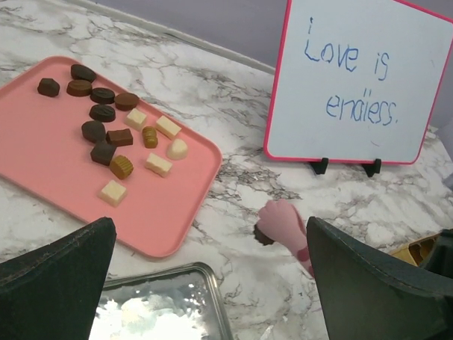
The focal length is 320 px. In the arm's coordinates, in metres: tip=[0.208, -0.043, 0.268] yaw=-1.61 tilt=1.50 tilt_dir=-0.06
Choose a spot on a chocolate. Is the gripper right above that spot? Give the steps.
Chocolate: at (83, 72)
Going straight down, the gripper lands at: (121, 332)
Gap right in the image ≈ -0.125 m
Gap up in the image ≈ 0.347 m
Image right, in the arm's axes = (cos(yaw), sin(yaw)) = (cos(-1.61), sin(-1.61)) = (-0.039, -0.999)
Image up, in the arm's axes = (-sin(yaw), cos(yaw)) = (0.999, -0.039)
Move = gap right × image right + gap up × image up = -0.125 × (-0.039, -0.999) + 0.347 × (0.999, -0.039) = (0.352, 0.111) m
Goal = tip + move = (0.208, -0.043) + (0.352, 0.111) = (0.560, 0.068) m
Length of the move = √(0.352² + 0.111²) = 0.369 m
Lined up (within 0.02 m)? 0.369 ≥ 0.02, so no
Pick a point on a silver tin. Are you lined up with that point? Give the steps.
Silver tin: at (162, 320)
Going straight down, the gripper lands at: (121, 332)
Gap right in the image ≈ 0.041 m
Gap up in the image ≈ 0.016 m
Image right, in the arm's axes = (cos(yaw), sin(yaw)) = (cos(-1.61), sin(-1.61)) = (-0.039, -0.999)
Image up, in the arm's axes = (-sin(yaw), cos(yaw)) = (0.999, -0.039)
Move = gap right × image right + gap up × image up = 0.041 × (-0.039, -0.999) + 0.016 × (0.999, -0.039) = (0.014, -0.042) m
Goal = tip + move = (0.208, -0.043) + (0.014, -0.042) = (0.222, -0.085) m
Length of the move = √(0.014² + (-0.042)²) = 0.044 m
Lined up (within 0.02 m)? 0.044 ≥ 0.02, so no
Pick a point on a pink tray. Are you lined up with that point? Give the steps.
Pink tray: at (16, 132)
Going straight down, the gripper lands at: (121, 332)
Gap right in the image ≈ -0.173 m
Gap up in the image ≈ 0.220 m
Image right, in the arm's axes = (cos(yaw), sin(yaw)) = (cos(-1.61), sin(-1.61)) = (-0.039, -0.999)
Image up, in the arm's axes = (-sin(yaw), cos(yaw)) = (0.999, -0.039)
Move = gap right × image right + gap up × image up = -0.173 × (-0.039, -0.999) + 0.220 × (0.999, -0.039) = (0.227, 0.164) m
Goal = tip + move = (0.208, -0.043) + (0.227, 0.164) = (0.435, 0.121) m
Length of the move = √(0.227² + 0.164²) = 0.280 m
Lined up (within 0.02 m)? 0.280 ≥ 0.02, so no
